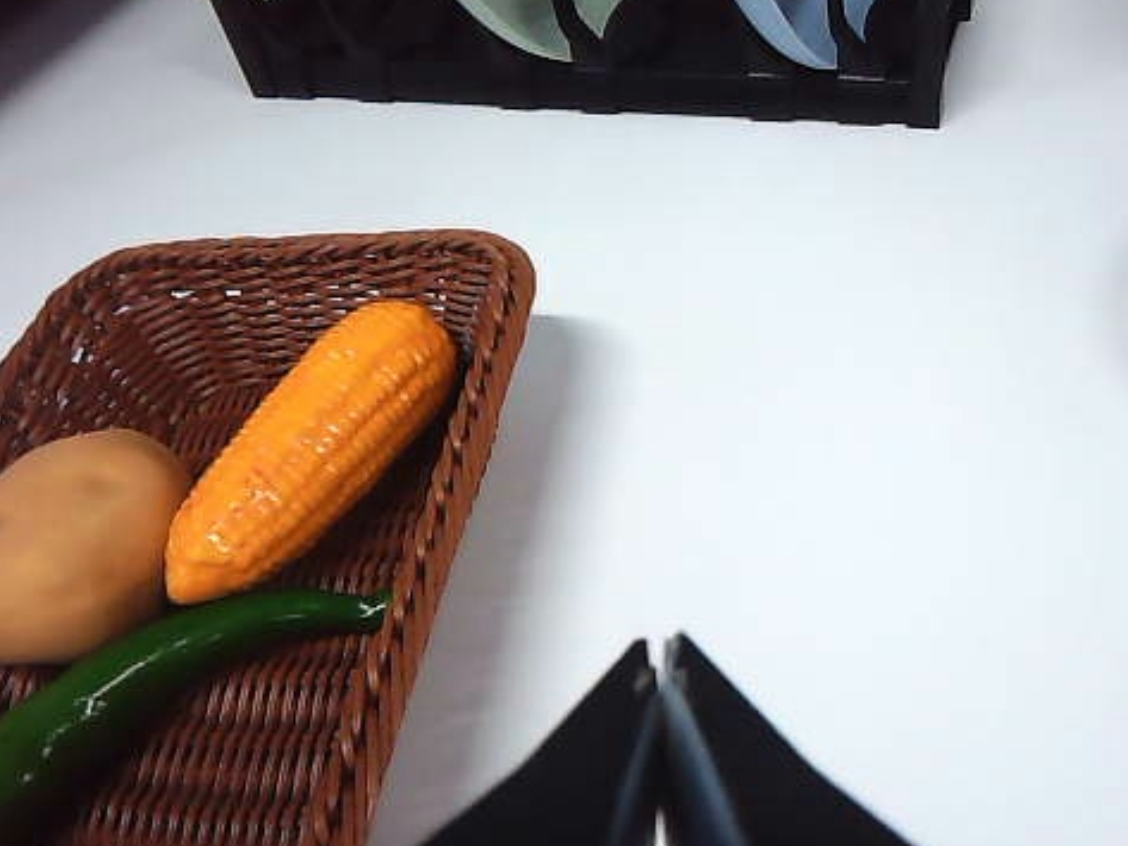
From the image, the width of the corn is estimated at 4.3 centimetres.
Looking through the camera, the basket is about 37.4 centimetres away.
